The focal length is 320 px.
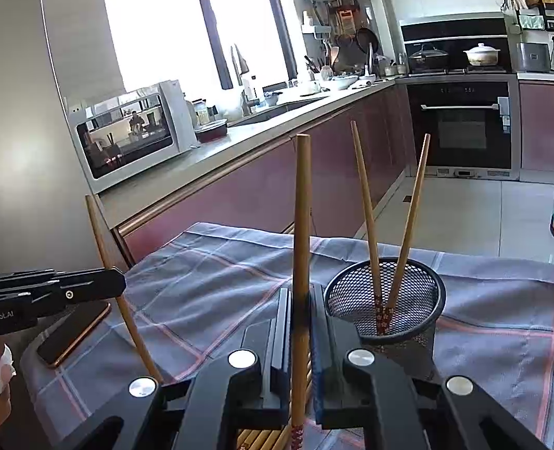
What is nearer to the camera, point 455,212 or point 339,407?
point 339,407

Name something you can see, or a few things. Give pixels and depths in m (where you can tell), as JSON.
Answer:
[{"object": "black mesh cup", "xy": [419, 298]}, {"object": "bright window", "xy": [181, 5]}, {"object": "phone", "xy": [75, 333], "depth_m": 0.403}]

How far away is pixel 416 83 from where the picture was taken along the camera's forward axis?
1974 millimetres

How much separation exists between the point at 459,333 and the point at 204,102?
5.097ft

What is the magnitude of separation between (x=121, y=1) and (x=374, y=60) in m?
1.85

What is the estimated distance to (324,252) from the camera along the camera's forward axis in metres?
0.44

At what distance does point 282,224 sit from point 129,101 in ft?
2.21

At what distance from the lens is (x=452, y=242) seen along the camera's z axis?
4.997 ft

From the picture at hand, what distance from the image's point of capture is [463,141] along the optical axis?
198.8 centimetres

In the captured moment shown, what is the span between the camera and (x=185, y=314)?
1.315 feet

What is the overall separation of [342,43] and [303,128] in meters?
1.67

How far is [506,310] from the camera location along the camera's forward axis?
0.25 meters

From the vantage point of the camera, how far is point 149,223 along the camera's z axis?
74.3cm

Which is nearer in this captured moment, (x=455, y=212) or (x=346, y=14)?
(x=455, y=212)

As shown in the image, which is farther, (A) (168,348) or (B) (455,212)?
(B) (455,212)

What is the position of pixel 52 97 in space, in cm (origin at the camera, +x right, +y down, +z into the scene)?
(-41.5, -22.7, 44.3)

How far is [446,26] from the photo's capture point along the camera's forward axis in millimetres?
1918

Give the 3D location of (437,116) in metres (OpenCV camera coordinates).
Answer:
(1.155, -0.793, 2.014)
